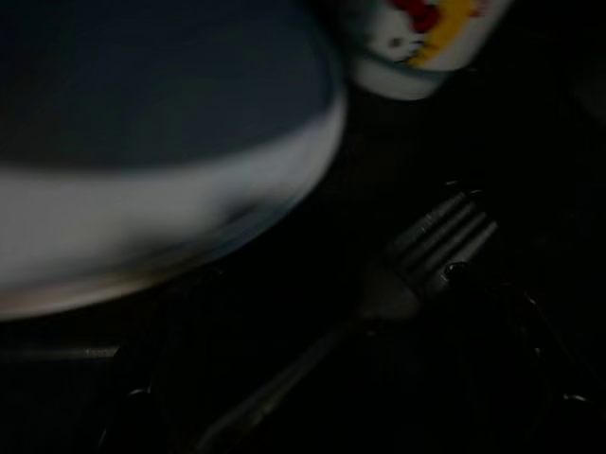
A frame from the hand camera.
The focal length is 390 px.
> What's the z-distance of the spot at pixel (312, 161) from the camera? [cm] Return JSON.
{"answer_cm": 16.7}
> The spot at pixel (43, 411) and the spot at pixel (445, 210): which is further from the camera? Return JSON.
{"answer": "spot at pixel (445, 210)"}
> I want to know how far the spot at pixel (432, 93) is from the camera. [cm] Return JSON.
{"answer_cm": 19.4}
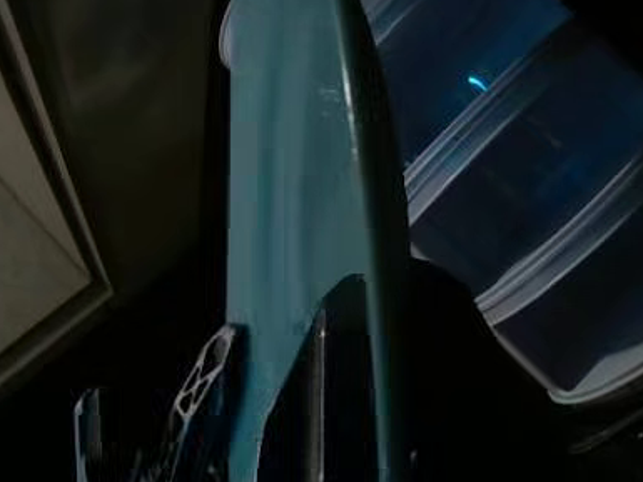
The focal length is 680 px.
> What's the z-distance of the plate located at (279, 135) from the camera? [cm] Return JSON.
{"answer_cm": 16.9}
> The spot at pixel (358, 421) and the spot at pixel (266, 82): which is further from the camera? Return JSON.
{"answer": "spot at pixel (266, 82)"}
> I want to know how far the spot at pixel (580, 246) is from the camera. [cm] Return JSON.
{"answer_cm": 49.2}
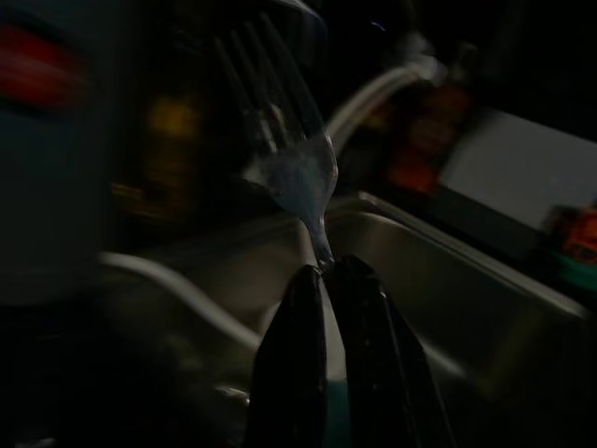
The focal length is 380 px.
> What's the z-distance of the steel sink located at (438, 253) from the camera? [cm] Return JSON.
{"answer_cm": 58.8}
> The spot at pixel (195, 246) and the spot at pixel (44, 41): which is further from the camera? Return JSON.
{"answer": "spot at pixel (195, 246)"}
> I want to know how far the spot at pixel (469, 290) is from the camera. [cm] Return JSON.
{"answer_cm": 57.4}
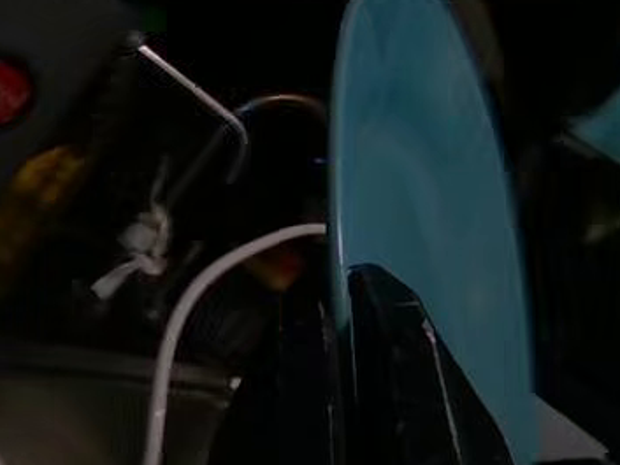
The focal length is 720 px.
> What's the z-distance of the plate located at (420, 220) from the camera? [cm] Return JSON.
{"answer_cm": 21.3}
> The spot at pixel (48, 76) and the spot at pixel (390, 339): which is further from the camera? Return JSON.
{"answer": "spot at pixel (48, 76)"}
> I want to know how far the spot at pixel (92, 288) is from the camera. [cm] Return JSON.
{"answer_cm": 63.4}
